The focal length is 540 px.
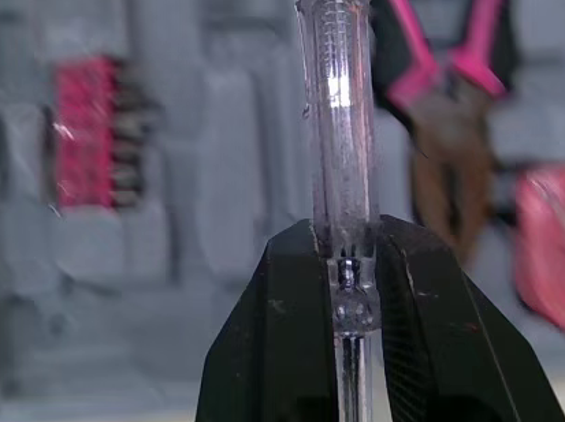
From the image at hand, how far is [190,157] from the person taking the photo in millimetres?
171

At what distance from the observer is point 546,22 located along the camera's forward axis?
0.174 meters

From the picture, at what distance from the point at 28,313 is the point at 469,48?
0.541ft

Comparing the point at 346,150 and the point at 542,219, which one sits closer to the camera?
the point at 346,150

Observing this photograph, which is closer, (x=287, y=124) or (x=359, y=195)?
(x=359, y=195)

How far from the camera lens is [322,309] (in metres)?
0.068

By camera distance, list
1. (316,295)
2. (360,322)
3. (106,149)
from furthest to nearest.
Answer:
(106,149), (360,322), (316,295)

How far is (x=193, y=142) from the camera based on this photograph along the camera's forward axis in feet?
0.562

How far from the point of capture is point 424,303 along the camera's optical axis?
0.067 meters

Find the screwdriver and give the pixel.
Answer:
[333, 94]

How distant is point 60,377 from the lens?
0.171 m

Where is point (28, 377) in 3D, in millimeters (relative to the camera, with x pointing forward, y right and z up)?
(171, -80, -52)

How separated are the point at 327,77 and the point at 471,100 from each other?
9.1cm

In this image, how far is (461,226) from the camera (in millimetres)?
171

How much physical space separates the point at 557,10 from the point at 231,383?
0.173 metres

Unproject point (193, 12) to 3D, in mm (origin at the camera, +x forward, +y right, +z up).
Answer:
(173, -29, 65)

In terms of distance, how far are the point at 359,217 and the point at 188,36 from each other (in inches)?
4.21

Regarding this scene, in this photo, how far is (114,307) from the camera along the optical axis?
6.80 inches
